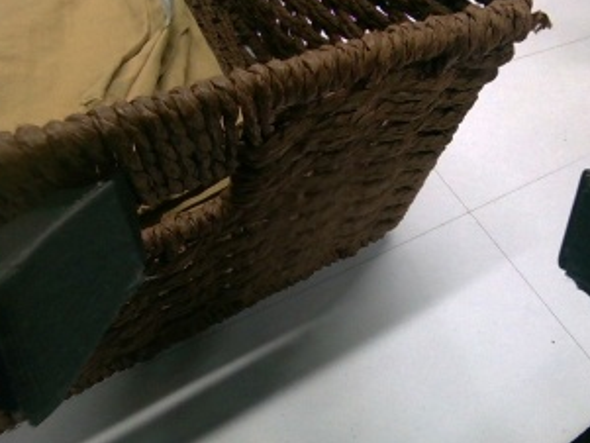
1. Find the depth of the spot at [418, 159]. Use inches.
5.9 in.
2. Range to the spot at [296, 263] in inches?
6.7 in or so.
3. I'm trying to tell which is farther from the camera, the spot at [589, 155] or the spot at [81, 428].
My answer is the spot at [589, 155].
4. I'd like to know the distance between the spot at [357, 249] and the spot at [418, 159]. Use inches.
I'd say 2.4 in.
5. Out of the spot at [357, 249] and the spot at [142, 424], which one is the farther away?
Probably the spot at [357, 249].
